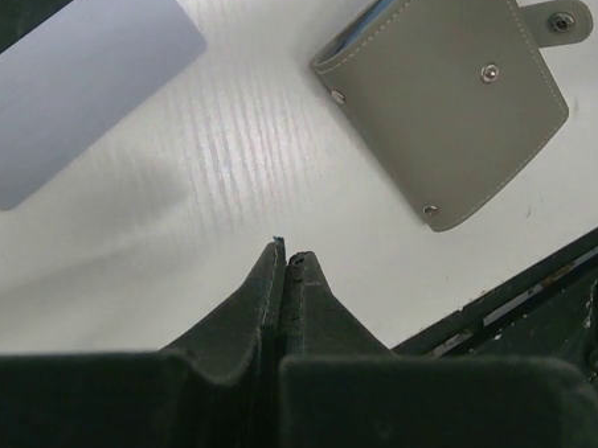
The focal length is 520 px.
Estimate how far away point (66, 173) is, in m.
0.167
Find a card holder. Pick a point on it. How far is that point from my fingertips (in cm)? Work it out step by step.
Where the fingertips would meet: pixel (296, 263), depth ≈ 14.9 cm
Card holder: pixel (447, 78), depth ≈ 20.9 cm
Forward = object depth − fingertip depth = 20.9 − 14.9 = 6.0 cm
Right of the fingertips ≈ 5.9 cm
Down from the fingertips ≈ -6.7 cm
Straight-line distance = √(forward² + right² + down²) = √(6.0² + 5.9² + (-6.7)²) = 10.8 cm
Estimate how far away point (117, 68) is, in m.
0.167
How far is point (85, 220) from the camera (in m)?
0.173
